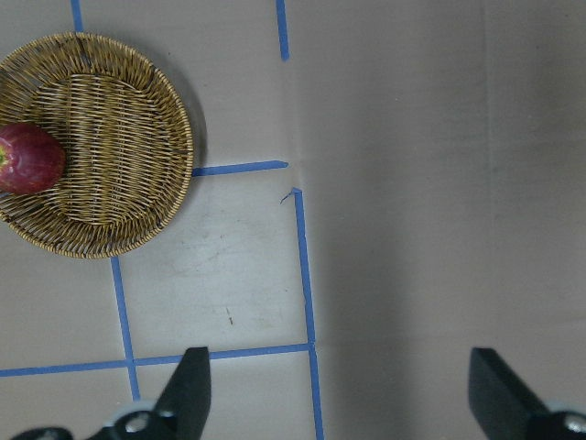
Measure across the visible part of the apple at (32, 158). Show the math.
Actual span ≈ 7.4 cm
Opposite edges: (32, 124), (32, 192)
Span in the image = 192 - 124 = 68 px
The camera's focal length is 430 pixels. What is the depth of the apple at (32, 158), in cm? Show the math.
Distance = focal length · actual span / span in the image = 430 · 7.4 / 68 = 46.8 cm
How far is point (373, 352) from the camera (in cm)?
55.9
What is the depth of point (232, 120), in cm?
50.8
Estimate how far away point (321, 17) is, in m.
0.490
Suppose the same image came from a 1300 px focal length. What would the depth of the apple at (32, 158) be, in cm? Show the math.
Distance = focal length · actual span / span in the image = 1300 · 7.4 / 68 = 141.5 cm
